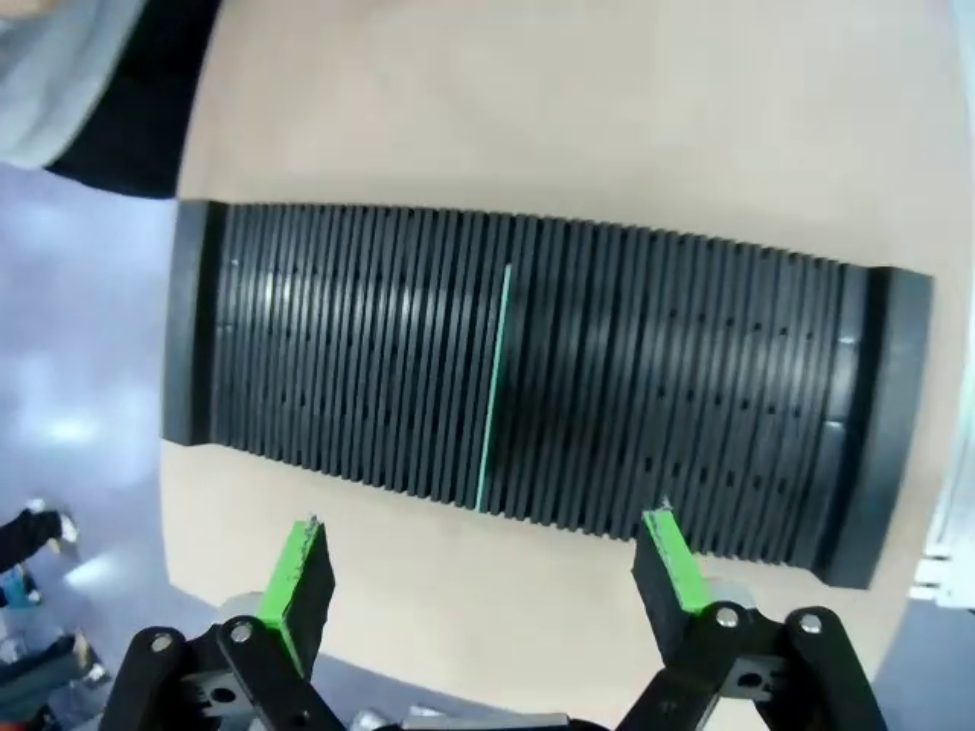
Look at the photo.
(1) Ignore everything else; how wide is the rack at pixel (686, 413)? Roughly is fine.
Solution: I'd say 18 cm.
(2) What's the camera depth reading for the rack at pixel (686, 413)? Roughly is fine.
Solution: Roughly 29 cm from the viewpoint.
